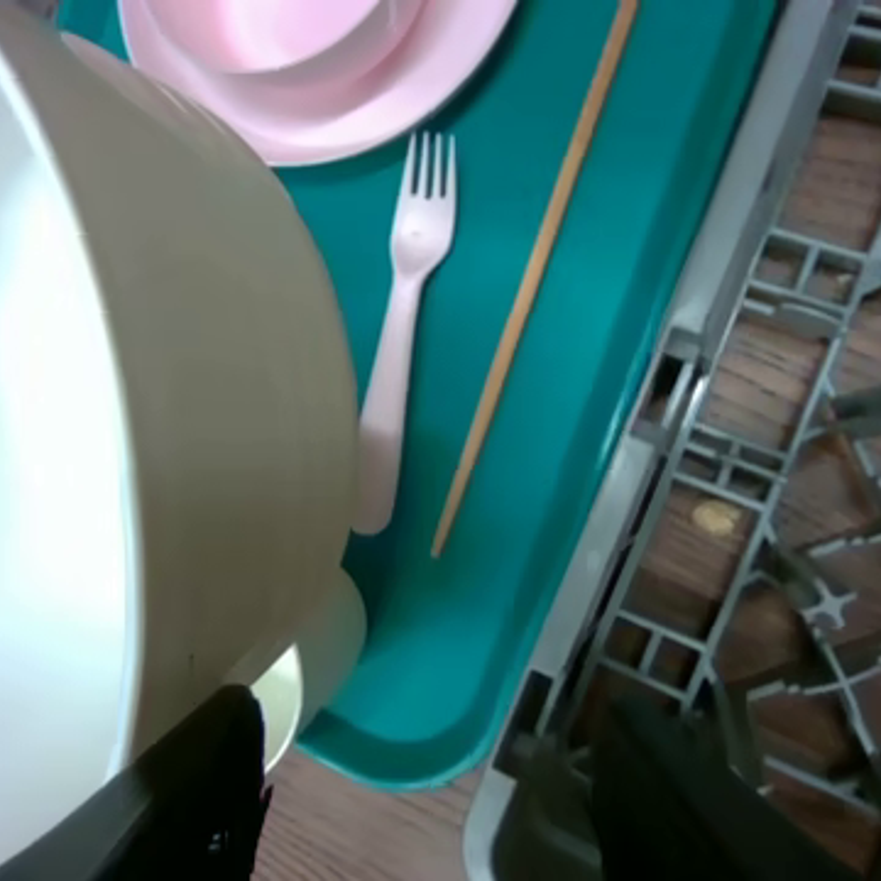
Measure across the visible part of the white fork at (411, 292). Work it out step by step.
Physical size ≈ 16.1 cm
Opposite edges: (367, 535), (440, 135)
Size in pixels = √((440 - 367)² + (535 - 135)²) = 407 px
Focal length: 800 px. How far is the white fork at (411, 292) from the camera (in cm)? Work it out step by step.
Depth = focal length · physical size / size in pixels = 800 · 16.1 / 407 = 31.6 cm
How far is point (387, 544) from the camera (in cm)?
32.3
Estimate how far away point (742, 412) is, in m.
0.281
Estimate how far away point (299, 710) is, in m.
0.244
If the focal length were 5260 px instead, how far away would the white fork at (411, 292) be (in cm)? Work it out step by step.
Depth = focal length · physical size / size in pixels = 5260 · 16.1 / 407 = 208.1 cm
